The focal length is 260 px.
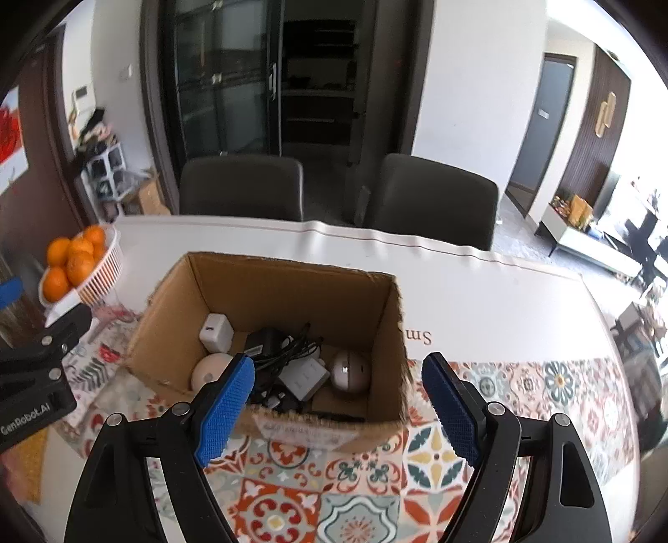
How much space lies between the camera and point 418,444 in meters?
0.270

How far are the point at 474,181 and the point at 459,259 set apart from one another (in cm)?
28.8

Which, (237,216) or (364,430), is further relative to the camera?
(237,216)

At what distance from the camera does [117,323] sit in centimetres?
28.4

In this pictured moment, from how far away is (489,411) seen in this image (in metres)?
0.069

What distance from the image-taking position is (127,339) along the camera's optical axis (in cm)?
29.1

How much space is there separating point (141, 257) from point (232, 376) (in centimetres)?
55.8

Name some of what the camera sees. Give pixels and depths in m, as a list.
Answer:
- box (292,276): 0.261 m

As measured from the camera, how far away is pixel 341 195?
2.069 metres

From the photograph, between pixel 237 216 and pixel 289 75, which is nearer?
pixel 237 216

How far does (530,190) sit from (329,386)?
423.3cm

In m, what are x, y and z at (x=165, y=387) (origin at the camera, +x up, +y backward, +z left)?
(-0.076, -0.154, 0.132)

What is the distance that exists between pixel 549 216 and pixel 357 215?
77.96 inches

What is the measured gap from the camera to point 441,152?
1.118 meters

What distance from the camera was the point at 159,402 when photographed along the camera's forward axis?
0.897ft

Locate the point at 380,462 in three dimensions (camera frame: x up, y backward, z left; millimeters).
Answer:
(-210, -256, -52)

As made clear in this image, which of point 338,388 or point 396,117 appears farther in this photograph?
point 396,117

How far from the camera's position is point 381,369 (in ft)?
0.844
